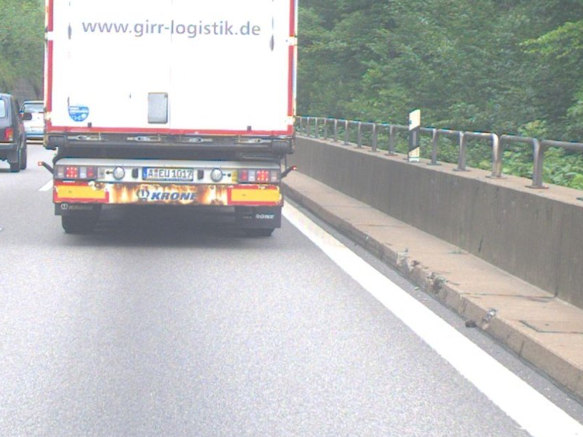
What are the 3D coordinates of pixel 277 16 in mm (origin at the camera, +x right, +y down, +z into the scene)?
(-138, -1964, 23996)

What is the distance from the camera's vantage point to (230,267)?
22451 mm

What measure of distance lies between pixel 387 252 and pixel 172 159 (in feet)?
12.3

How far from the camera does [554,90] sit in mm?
56702

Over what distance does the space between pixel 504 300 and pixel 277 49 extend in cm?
694

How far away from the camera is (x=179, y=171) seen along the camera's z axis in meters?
24.4

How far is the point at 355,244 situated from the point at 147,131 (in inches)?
134

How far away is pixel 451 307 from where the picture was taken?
726 inches

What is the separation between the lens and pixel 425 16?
75747mm

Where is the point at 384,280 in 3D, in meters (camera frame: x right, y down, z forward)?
(0.80, 0.53, 21.17)

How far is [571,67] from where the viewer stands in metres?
57.0

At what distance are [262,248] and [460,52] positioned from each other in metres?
41.3

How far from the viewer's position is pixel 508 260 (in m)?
21.6

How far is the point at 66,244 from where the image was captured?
83.3ft

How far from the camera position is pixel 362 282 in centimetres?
2079

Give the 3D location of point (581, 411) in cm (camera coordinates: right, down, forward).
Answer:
(146, 97, 1248)

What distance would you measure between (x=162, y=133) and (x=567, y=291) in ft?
22.1
